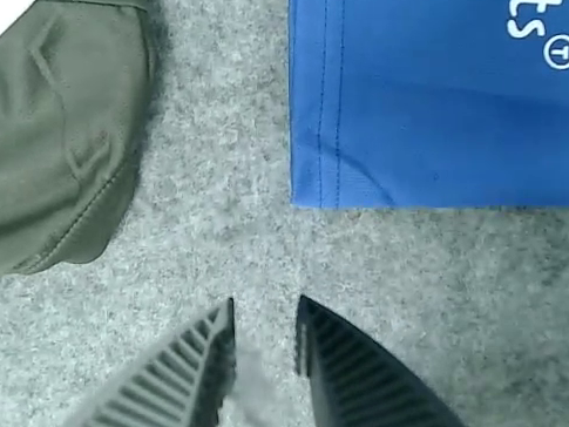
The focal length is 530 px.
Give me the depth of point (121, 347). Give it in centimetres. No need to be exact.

The camera is 23 centimetres from point (121, 347).

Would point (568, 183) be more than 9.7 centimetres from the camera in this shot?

yes

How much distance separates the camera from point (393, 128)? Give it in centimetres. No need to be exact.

I'd estimate 20 centimetres.

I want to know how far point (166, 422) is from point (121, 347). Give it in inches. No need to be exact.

I get 6 inches.

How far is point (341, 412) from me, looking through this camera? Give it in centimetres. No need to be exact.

Looks like 9 centimetres.

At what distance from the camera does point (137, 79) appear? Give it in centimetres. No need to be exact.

The depth is 19 centimetres.

